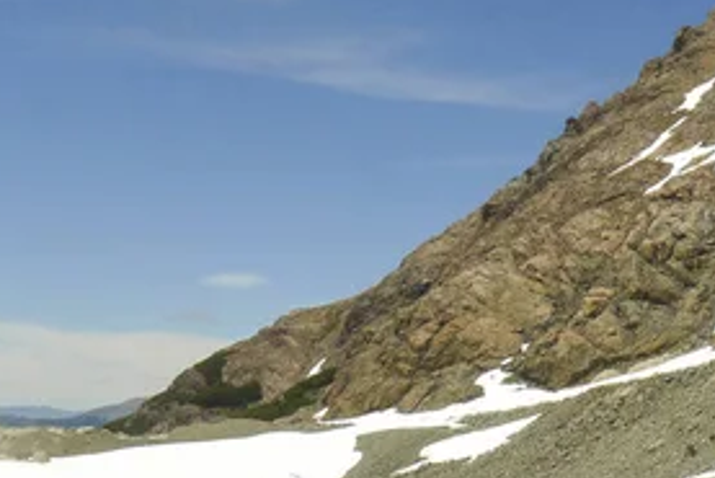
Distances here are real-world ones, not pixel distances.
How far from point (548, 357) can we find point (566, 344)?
4.95 feet

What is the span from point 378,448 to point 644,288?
24.0m

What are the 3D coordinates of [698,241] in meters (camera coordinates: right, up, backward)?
(23.05, -0.10, -78.90)

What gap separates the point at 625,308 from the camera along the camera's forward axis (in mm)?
78712

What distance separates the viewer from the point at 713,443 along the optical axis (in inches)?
1459

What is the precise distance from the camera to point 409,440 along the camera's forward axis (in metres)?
65.3

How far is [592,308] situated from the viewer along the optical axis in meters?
79.5

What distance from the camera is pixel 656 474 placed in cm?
3706

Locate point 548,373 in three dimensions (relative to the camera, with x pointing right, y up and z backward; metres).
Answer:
(12.59, -8.80, -77.09)

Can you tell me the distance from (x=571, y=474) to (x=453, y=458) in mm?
14421

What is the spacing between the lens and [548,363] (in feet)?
254

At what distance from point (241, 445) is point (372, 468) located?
15.2m

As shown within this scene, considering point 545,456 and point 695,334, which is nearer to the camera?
point 545,456

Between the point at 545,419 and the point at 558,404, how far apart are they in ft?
8.76

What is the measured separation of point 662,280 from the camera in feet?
259

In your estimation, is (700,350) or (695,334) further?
(695,334)

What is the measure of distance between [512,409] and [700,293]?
1745 cm

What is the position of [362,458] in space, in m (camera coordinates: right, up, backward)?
(0.27, -12.42, -66.11)

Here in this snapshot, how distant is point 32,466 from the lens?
7823cm

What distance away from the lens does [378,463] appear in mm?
62742
